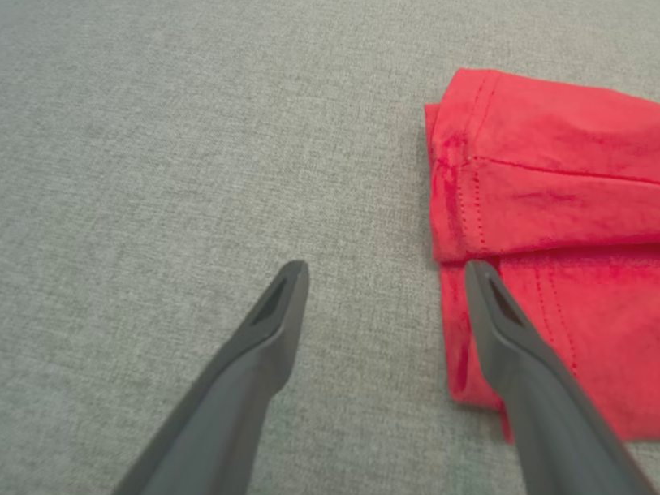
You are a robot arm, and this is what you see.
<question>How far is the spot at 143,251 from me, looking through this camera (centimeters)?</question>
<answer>14 cm</answer>
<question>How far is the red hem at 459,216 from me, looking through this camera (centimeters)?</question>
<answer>12 cm</answer>
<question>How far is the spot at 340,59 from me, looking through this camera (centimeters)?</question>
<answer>19 cm</answer>
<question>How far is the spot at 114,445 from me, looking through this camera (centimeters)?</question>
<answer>11 cm</answer>
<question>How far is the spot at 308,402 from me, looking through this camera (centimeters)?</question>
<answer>11 cm</answer>
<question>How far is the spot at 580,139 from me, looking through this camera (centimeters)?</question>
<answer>12 cm</answer>
